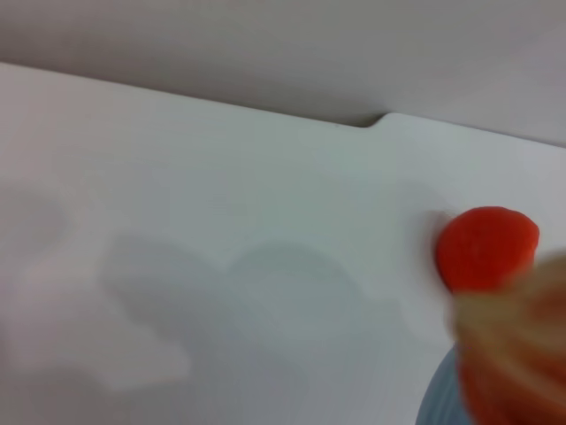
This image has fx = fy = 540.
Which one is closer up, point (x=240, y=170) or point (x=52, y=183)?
Point (x=52, y=183).
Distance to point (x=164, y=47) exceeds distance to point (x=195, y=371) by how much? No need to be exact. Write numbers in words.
Sixty-seven millimetres.
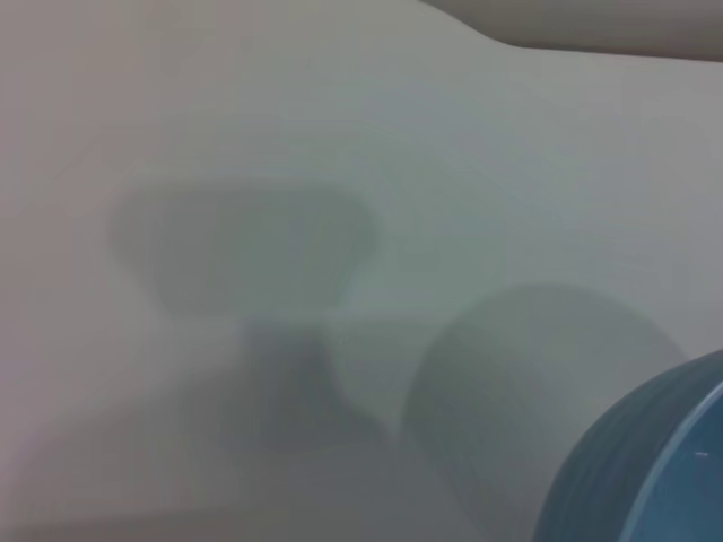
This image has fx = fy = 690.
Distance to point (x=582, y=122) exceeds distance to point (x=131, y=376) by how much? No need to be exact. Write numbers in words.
Eighty-nine millimetres.
